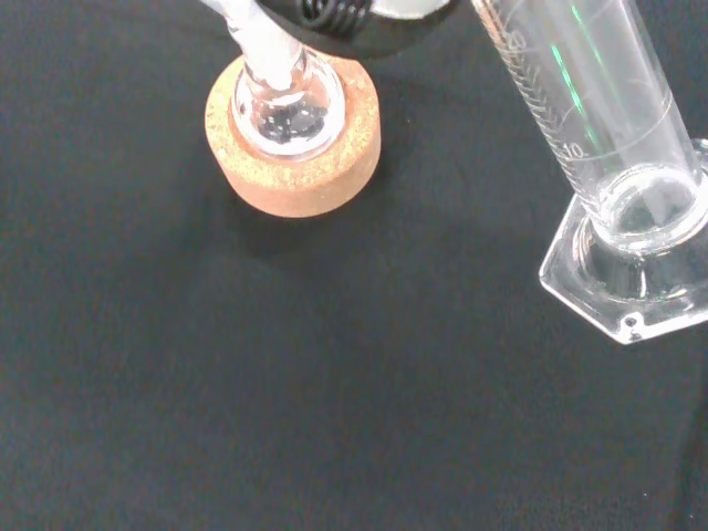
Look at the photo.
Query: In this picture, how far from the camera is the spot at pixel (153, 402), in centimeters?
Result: 29.8 cm
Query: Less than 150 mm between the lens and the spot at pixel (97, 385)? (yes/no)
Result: No
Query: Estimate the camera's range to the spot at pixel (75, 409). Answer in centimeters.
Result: 30.0 cm
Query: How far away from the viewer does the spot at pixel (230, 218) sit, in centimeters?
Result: 32.7 cm
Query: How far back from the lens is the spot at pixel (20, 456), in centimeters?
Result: 29.4 cm
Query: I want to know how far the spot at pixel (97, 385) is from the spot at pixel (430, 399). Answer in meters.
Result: 0.147 m
